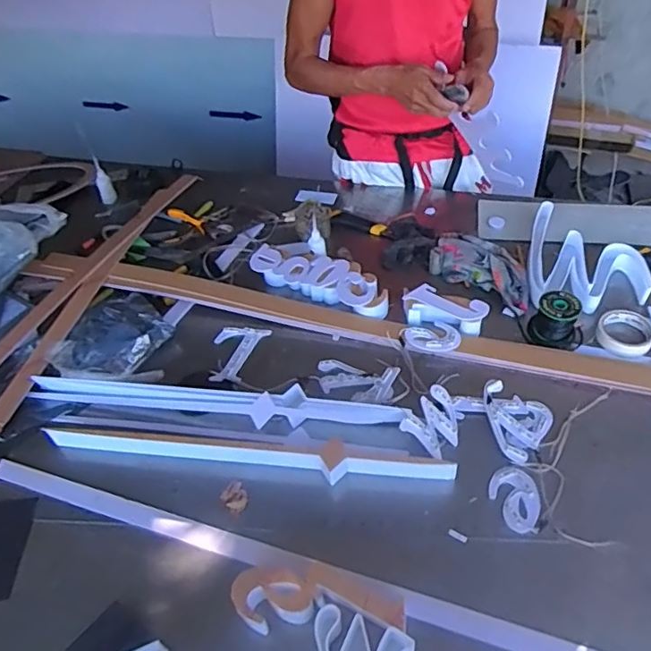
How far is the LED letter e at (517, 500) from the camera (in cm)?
77.5
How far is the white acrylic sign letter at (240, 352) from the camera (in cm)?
98.9
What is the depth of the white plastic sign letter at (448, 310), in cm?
99.5
